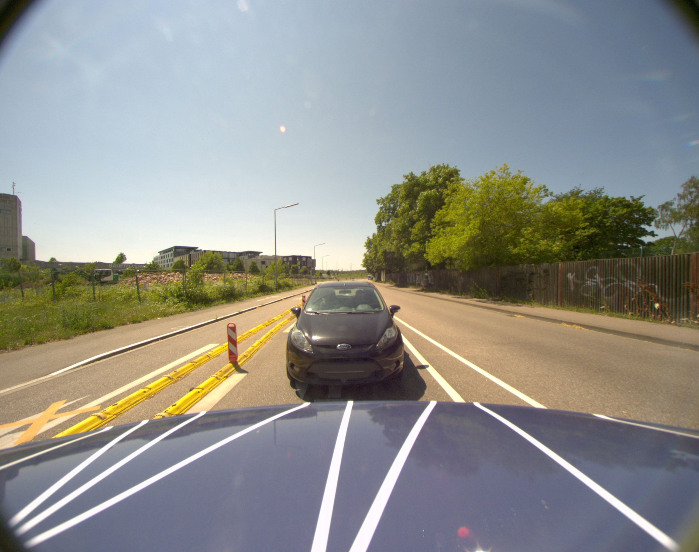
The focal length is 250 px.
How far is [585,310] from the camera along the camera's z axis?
9.75m

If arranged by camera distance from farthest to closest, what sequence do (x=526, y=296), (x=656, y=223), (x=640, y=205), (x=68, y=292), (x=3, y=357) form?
(x=656, y=223) > (x=640, y=205) > (x=68, y=292) > (x=526, y=296) > (x=3, y=357)

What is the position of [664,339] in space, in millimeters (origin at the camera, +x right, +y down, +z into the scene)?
(7860, 1518, 6146)

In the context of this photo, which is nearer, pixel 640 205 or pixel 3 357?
pixel 3 357

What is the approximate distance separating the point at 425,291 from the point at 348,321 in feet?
69.3

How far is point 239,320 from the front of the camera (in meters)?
10.0

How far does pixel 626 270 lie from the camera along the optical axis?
845 cm

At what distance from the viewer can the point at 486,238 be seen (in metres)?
15.4

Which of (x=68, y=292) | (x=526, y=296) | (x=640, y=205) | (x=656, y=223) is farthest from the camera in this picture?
(x=656, y=223)

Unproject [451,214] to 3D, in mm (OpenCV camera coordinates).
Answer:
(7729, -4949, 18915)

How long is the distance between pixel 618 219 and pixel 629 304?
5705 cm

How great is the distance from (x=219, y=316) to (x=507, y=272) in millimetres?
15250

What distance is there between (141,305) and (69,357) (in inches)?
307

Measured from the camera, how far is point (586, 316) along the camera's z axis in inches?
368

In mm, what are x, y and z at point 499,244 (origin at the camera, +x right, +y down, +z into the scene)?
(9142, -2128, 15108)

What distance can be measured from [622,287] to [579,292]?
1511 millimetres

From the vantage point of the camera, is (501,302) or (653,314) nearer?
(653,314)

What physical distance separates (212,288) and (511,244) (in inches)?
735

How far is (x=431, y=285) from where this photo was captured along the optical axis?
2457 centimetres

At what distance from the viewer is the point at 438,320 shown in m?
9.45

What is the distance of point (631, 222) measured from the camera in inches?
1823

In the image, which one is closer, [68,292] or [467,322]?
[467,322]

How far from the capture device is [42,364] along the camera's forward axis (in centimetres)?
496
